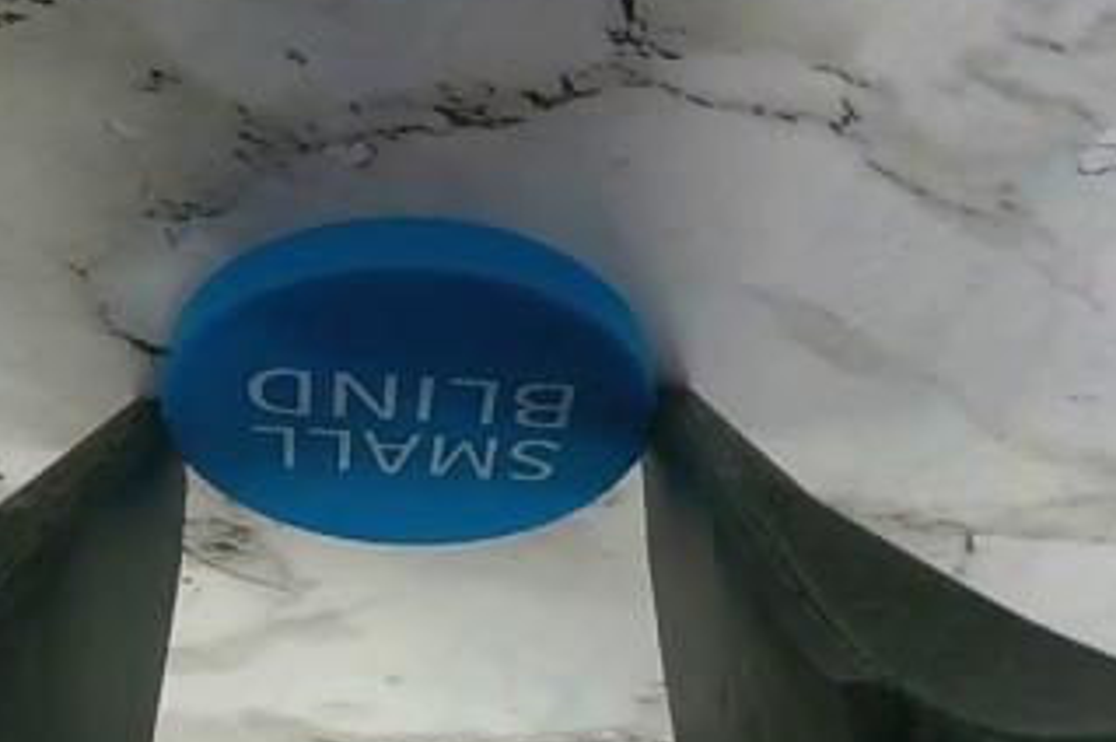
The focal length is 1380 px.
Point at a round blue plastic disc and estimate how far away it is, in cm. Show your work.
Pixel: (379, 383)
Endpoints: (171, 365), (652, 397)
Span in pixels = sqrt((652 - 171)**2 + (397 - 365)**2) = 482 px
Physical span ~ 4.7 cm
Distance = focal length * physical span / span in pixels = 1380 * 4.7 / 482 = 13.5 cm
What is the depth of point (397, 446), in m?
0.14
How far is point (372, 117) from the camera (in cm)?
11.6
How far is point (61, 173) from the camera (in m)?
0.12
